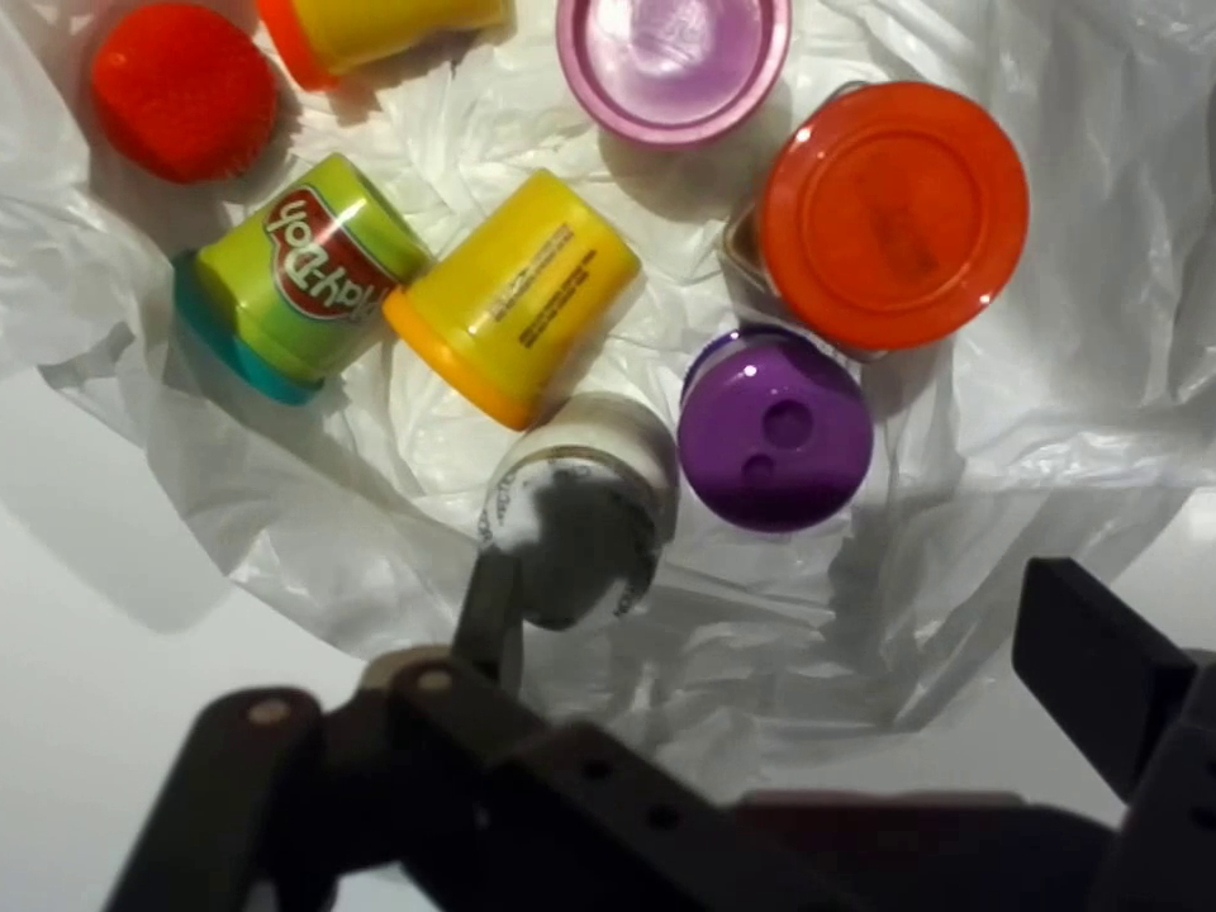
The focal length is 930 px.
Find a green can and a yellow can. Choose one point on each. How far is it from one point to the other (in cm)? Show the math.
Green can: at (302, 274), depth ≈ 23.7 cm
Yellow can: at (526, 289), depth ≈ 23.1 cm
Offset in the image plane ≈ 5.8 cm
Depth offset = 23.7 - 23.1 = 0.6 cm
Total distance = √(offset in the image plane² + depth offset²) = √(5.8² + 0.6²) = 5.8 cm
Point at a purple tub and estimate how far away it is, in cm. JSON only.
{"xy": [774, 437], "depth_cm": 21.7}
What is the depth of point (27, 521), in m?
0.323
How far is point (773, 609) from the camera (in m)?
0.281
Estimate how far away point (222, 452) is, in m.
0.221
